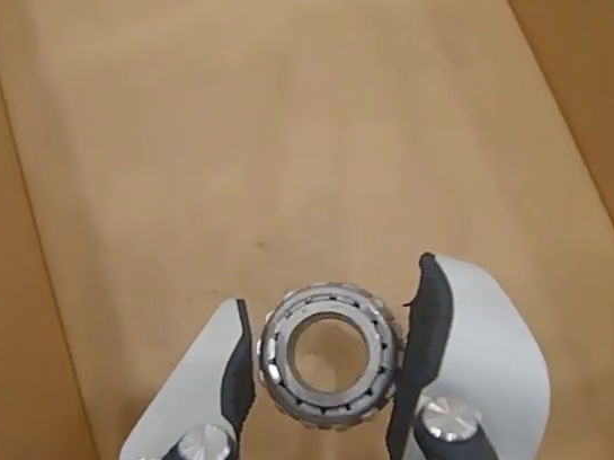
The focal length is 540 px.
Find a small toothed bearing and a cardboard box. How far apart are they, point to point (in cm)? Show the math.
Small toothed bearing: pixel (296, 397), depth ~ 11.9 cm
Cardboard box: pixel (231, 12), depth ~ 20.3 cm
Offset across the image ~ 13.4 cm
Depth offset = 20.3 - 11.9 = 8.4 cm
Total distance = sqrt(offset across the image**2 + depth offset**2) = sqrt(13.4**2 + 8.4**2) = 15.8 cm
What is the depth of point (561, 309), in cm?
18.2
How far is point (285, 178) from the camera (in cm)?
19.3
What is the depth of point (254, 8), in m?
0.203
